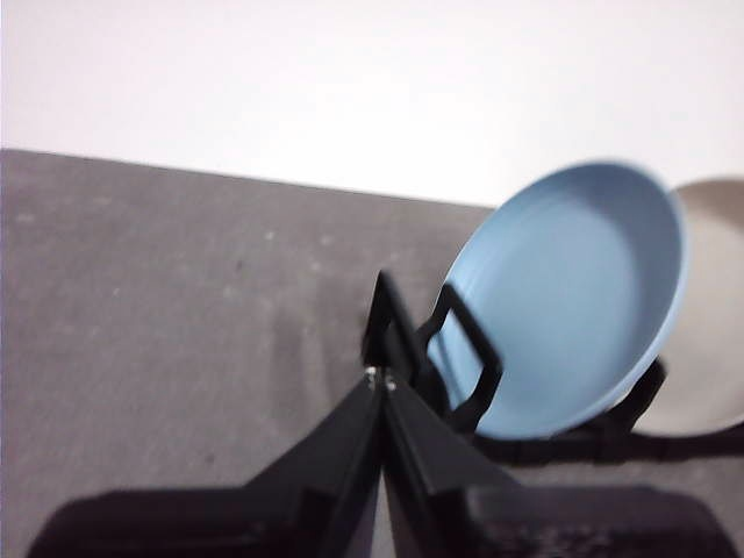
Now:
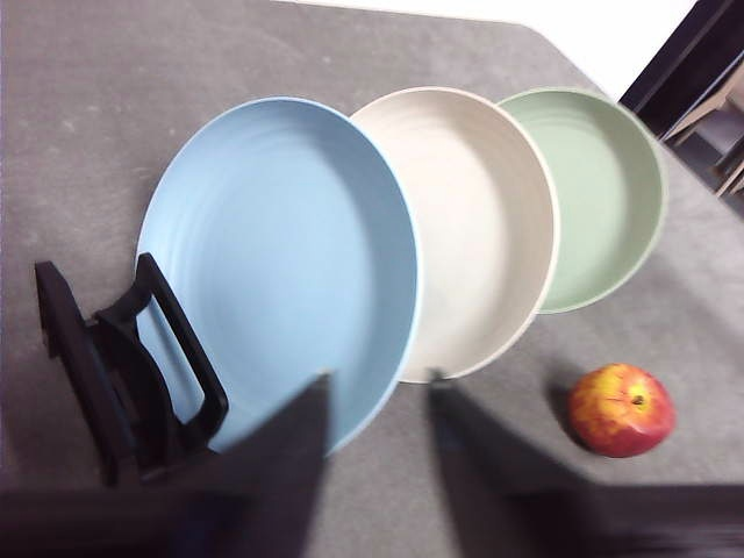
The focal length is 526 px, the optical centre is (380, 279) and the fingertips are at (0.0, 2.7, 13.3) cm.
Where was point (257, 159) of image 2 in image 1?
[540, 223]
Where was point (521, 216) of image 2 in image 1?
out of view
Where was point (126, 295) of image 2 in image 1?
[425, 324]
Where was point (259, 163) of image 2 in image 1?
[542, 225]
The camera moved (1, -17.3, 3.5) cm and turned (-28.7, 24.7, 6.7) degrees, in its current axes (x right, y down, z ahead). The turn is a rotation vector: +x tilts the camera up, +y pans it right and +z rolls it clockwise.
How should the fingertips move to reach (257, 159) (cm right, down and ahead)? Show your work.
In image 1: (540, 223)
Lens distortion: small
Without the rotation = (540, 223) rotated by (28.7, -24.7, -6.7) degrees = (285, -90)
Parallax in y = -90 - 159 = -249 px
Pixels from centre = -90 - 279 = -369 px
Depth = (focal length * move down - pixels from centre * move ahead) / parallax = (526 * (-17.3) - (-369) * 3.5) / (-249) = (-9099.8 - (-1291.5)) / (-249) = -7808.3 / (-249) = 31.4 cm
Right of the camera = (x - centre x) * depth / focal length = (257 - 380) * 31.4 / 526 = -7.3 cm
Down from the camera = (y - centre y) * depth / focal length = (159 - 279) * 31.4 / 526 = -7.2 cm
Offset = (right, down, depth) - fingertips = (-7.3, -7.2, 31.4) - (0.0, 2.7, 13.3) = (-7.3, -9.9, 18.1) cm
Between the fingers? no
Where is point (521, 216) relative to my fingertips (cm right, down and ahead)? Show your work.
In image 1: out of view, so can't triangulate
Depth: about 33.8 cm
Right of the camera = (x - centre x) * depth / focal length = (521 - 380) * 33.8 / 526 = 9.1 cm
Down from the camera = (y - centre y) * depth / focal length = (216 - 279) * 33.8 / 526 = -4.0 cm
Offset = (right, down, depth) - fingertips = (9.1, -4.0, 33.8) - (0.0, 2.7, 13.3) = (9.1, -6.7, 20.5) cm
Between the fingers? no
